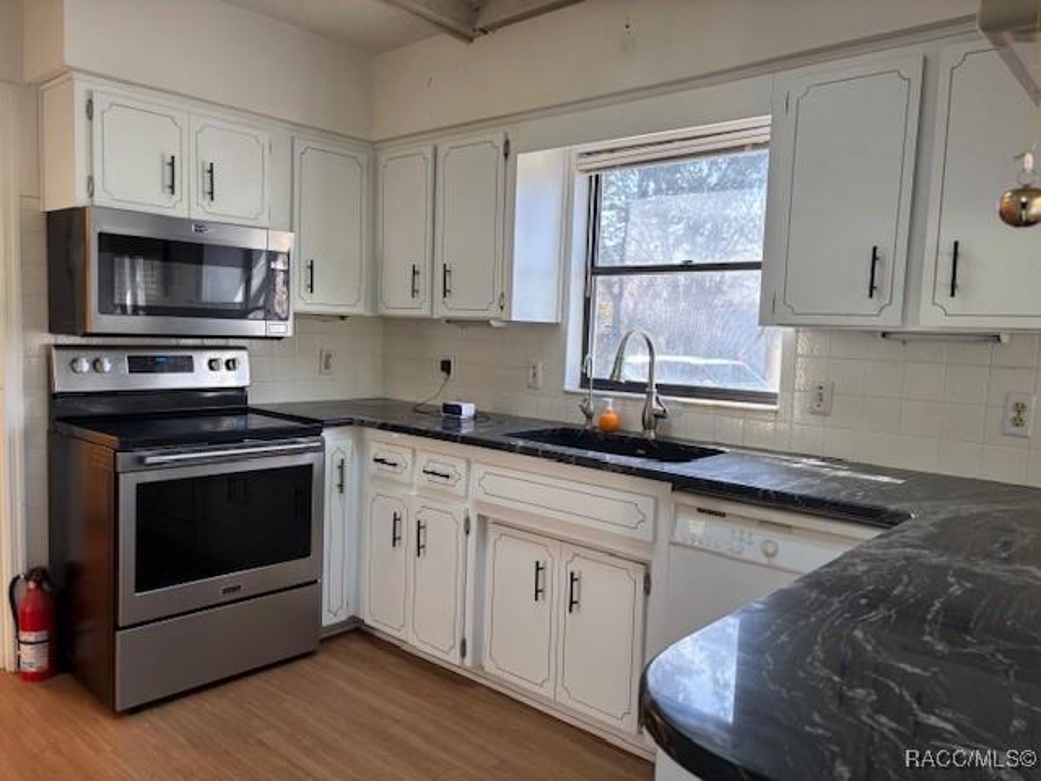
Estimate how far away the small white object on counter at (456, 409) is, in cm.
325.2
